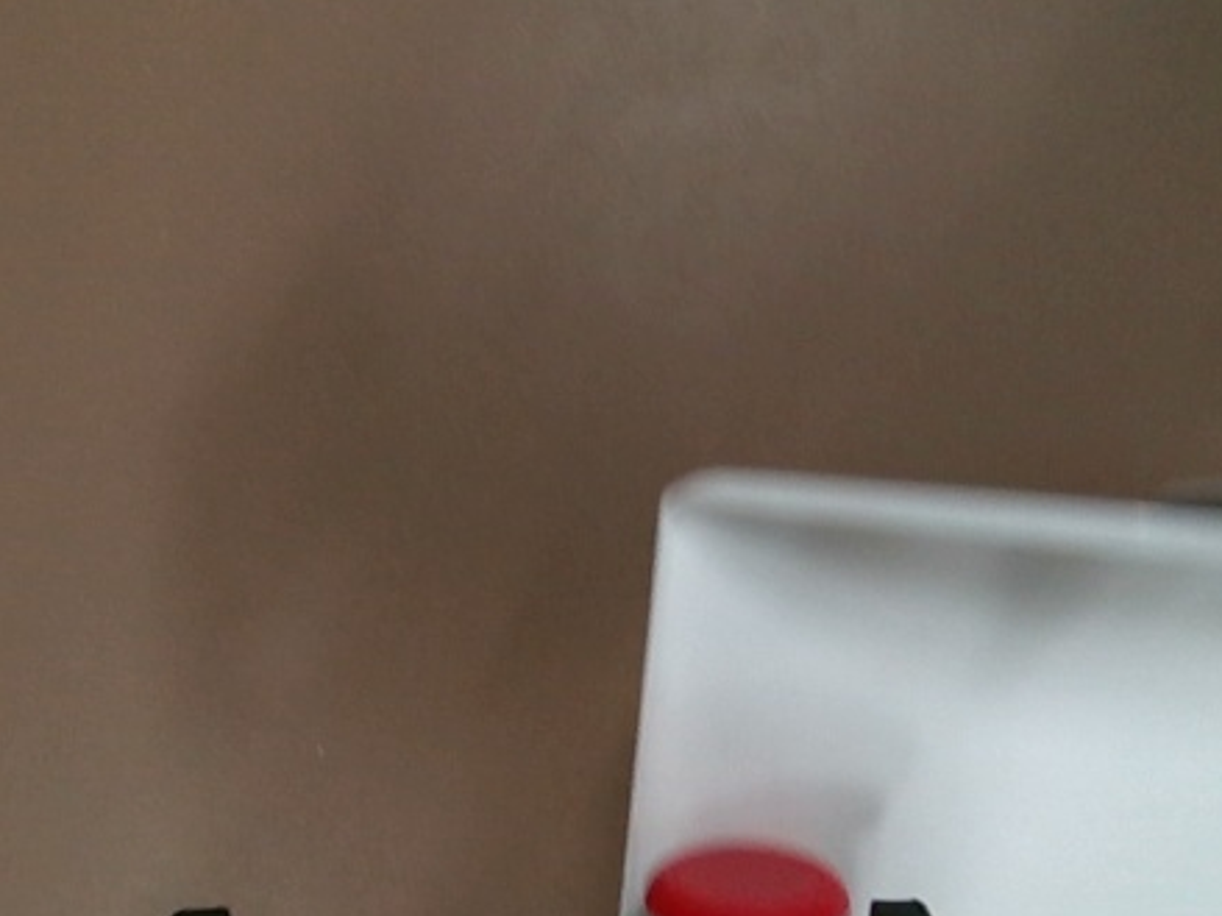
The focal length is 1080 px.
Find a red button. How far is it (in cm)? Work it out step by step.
Position in the image: (739, 903)
Opposite edges: (647, 903), (847, 903)
Size in pixels = 847 − 647 = 200 px
True size ≈ 4.2 cm
Distance = focal length × true size / size in pixels = 1080 × 4.2 / 200 = 22.7 cm
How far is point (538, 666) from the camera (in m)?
0.376
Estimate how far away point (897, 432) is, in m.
0.366
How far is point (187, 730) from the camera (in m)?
0.382
